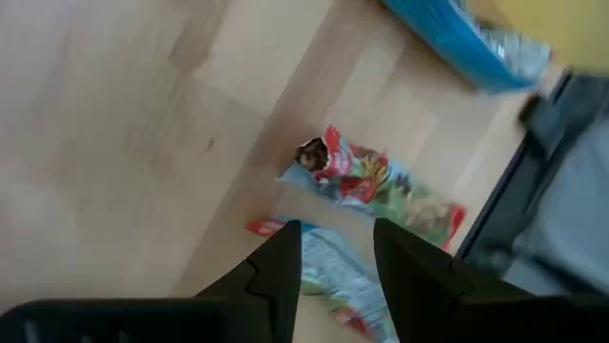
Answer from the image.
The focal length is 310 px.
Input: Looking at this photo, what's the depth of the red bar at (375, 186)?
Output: 0.148 meters.
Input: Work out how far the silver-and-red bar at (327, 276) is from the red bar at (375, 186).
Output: 0.055 meters.
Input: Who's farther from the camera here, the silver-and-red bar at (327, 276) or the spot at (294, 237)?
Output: The silver-and-red bar at (327, 276).
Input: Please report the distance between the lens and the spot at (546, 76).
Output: 0.207 meters.
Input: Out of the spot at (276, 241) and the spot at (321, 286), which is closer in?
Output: The spot at (276, 241).
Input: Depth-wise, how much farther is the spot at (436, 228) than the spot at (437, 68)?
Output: 0.026 meters.
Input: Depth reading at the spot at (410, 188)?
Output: 0.170 meters.
